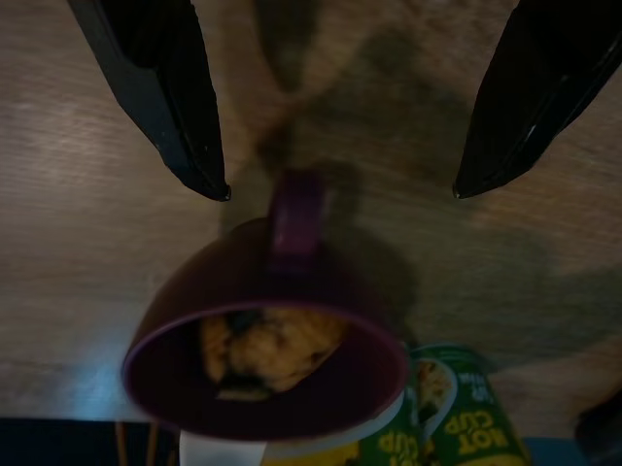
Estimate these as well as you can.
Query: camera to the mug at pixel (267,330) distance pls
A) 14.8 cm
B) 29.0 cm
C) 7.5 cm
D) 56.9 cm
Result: A
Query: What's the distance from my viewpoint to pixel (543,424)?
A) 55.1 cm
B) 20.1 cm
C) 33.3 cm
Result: C
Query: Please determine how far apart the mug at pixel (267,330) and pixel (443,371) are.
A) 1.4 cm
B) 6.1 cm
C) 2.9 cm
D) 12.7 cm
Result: D
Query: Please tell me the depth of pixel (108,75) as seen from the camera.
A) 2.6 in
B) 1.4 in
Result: A
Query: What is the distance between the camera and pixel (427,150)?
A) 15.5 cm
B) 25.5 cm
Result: A
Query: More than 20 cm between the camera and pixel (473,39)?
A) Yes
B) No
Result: B
